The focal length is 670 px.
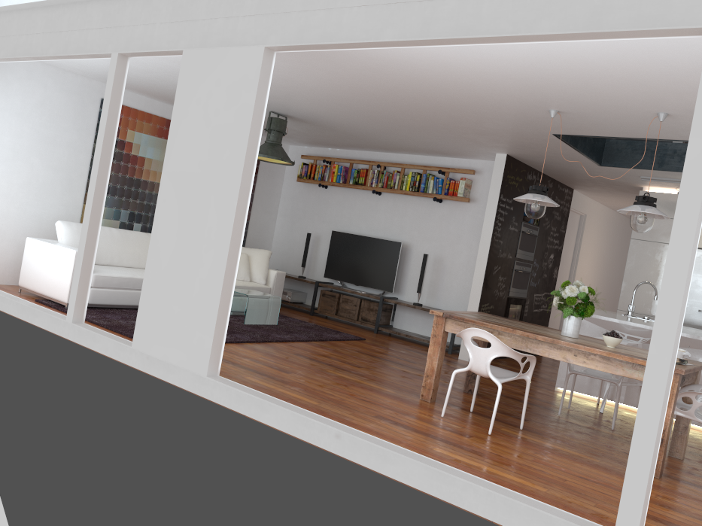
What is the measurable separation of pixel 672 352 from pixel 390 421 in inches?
91.0

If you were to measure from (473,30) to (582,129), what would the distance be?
2.89m

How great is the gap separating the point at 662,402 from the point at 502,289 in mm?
5792

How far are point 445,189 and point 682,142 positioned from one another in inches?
113

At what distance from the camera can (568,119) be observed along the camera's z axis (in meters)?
5.63

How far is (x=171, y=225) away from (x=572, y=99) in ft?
10.1

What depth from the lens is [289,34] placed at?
13.6ft

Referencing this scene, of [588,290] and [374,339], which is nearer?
[588,290]

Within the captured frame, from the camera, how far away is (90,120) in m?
7.93

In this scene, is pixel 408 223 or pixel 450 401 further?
pixel 408 223

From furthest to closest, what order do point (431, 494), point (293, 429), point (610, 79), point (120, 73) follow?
point (120, 73) > point (610, 79) > point (293, 429) > point (431, 494)

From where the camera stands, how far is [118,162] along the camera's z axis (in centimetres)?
830

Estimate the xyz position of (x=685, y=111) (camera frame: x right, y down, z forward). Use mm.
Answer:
(2405, -1086, 4781)

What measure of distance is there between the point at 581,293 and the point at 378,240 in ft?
14.8

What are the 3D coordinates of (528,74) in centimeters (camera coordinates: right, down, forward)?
(122, -129, 456)

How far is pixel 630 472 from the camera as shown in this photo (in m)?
2.69

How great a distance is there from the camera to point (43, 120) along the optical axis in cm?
748

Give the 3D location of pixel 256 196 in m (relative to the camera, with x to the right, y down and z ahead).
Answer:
(-1.45, -1.02, 10.30)

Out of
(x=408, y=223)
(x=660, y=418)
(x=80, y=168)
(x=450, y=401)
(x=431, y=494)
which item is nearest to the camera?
(x=660, y=418)

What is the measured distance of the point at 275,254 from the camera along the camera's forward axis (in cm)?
1068

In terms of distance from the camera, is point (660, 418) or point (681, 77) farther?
point (681, 77)

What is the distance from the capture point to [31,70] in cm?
728

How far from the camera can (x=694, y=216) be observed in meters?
2.63
